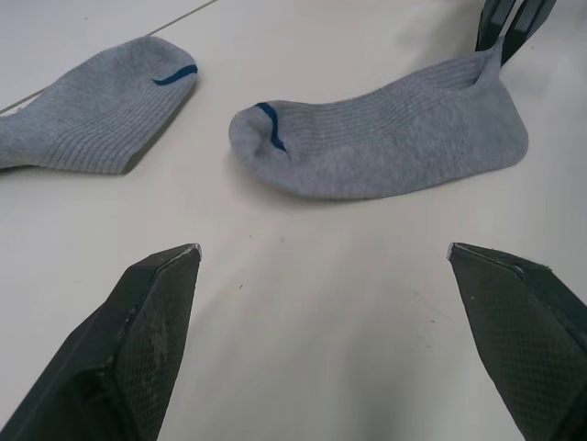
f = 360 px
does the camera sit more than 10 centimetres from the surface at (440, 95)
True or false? true
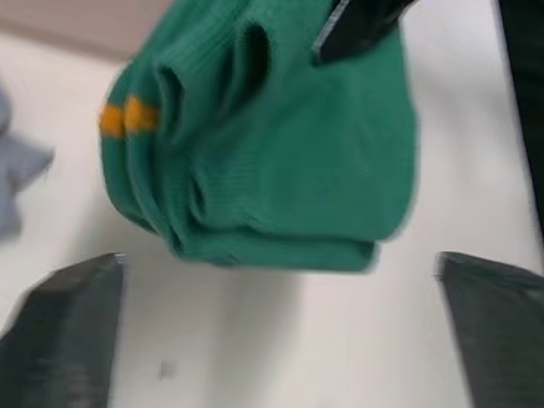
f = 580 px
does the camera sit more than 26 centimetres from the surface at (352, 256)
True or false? false
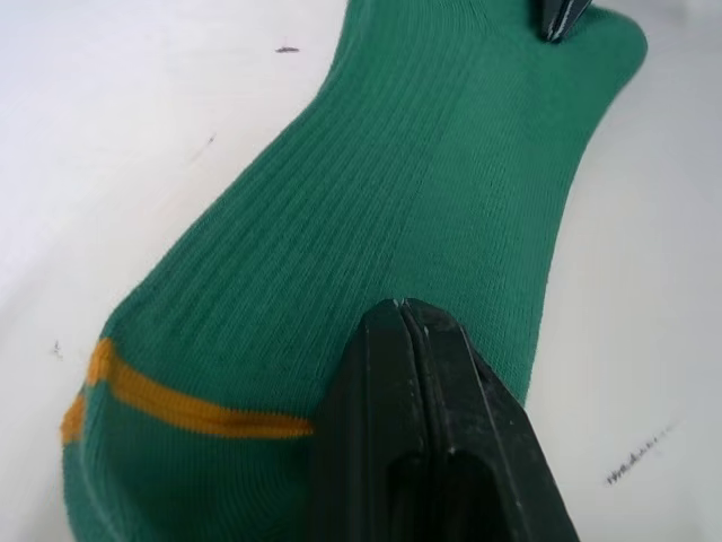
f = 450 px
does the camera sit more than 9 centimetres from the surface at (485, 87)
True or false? true
